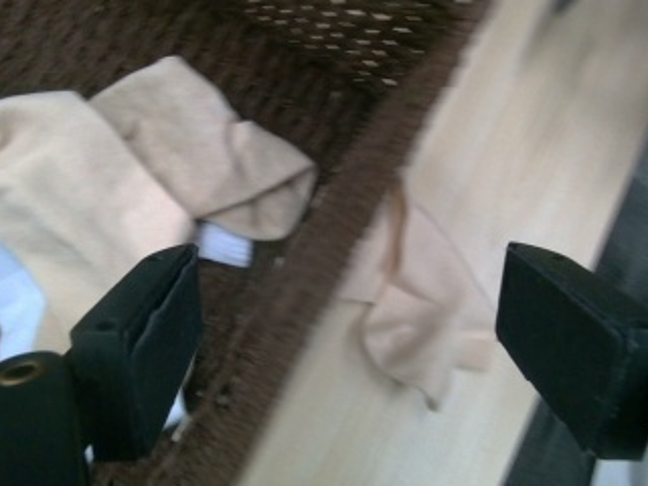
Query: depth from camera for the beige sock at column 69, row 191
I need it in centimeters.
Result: 19.8 cm.
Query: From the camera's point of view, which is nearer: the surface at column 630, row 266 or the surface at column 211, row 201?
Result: The surface at column 211, row 201.
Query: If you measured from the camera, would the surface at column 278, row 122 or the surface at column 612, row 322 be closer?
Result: The surface at column 612, row 322.
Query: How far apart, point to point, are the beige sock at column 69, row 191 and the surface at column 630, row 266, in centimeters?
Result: 41.9 cm.
